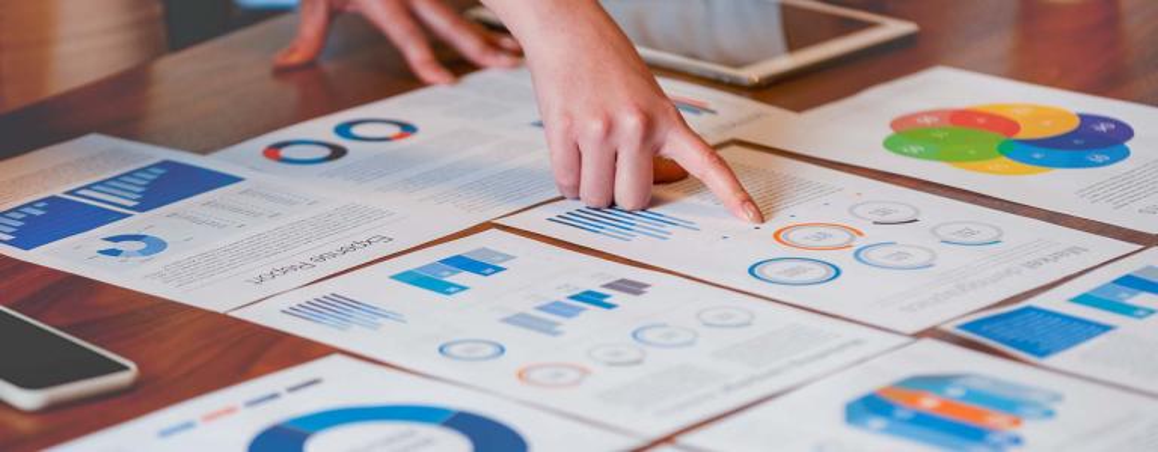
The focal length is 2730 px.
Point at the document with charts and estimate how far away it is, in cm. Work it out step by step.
Pixel: (570, 330)
Opposite edges: (235, 312), (905, 339)
Size in the image = √((905 - 235)² + (339 - 312)²) = 671 px
Real size ≈ 35.0 cm
Distance = focal length × real size / size in the image = 2730 × 35.0 / 671 = 142.4 cm
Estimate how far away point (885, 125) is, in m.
1.777
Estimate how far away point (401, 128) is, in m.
1.793
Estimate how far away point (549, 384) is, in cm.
136.6
